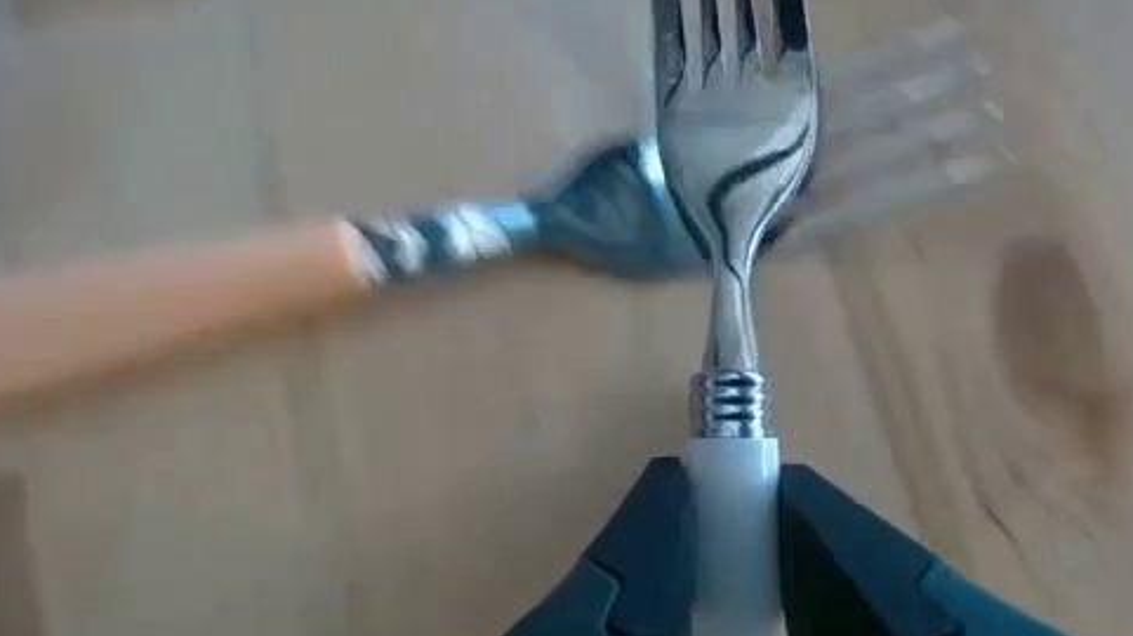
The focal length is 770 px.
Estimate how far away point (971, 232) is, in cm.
11.3
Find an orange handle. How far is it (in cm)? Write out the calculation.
Pixel: (22, 335)
Opposite edges: (110, 260), (142, 361)
Size in the image = √((142 - 110)² + (361 - 260)²) = 106 px
Physical size ≈ 1.4 cm
Distance from the camera = focal length · physical size / size in the image = 770 · 1.4 / 106 = 10.2 cm
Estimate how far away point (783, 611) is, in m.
0.094
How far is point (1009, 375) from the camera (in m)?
0.111
